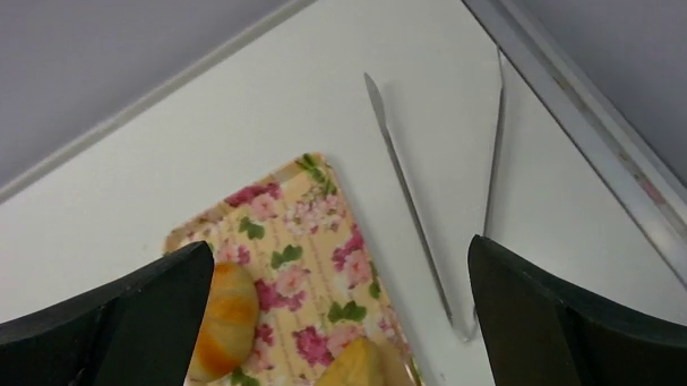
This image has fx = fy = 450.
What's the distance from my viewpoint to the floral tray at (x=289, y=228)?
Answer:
approximately 45.7 cm
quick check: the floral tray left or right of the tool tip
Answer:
left
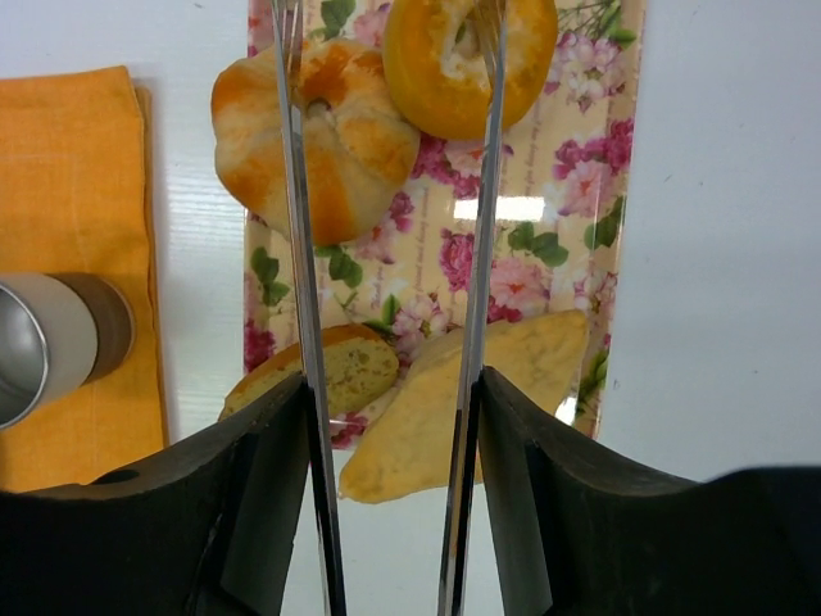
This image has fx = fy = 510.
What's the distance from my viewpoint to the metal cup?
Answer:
approximately 24.9 cm
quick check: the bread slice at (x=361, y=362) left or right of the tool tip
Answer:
left
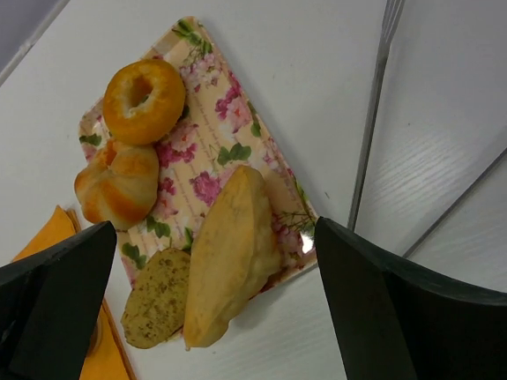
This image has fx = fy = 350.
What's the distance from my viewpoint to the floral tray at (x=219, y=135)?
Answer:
approximately 35.3 cm
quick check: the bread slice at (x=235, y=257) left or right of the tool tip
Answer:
right
